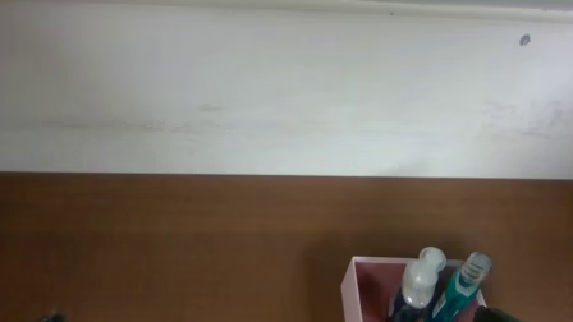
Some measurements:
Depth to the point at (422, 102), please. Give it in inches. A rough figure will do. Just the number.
31
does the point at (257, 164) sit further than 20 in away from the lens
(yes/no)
yes
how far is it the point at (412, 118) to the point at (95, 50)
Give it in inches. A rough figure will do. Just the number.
22
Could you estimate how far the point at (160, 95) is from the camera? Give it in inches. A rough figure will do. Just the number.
29
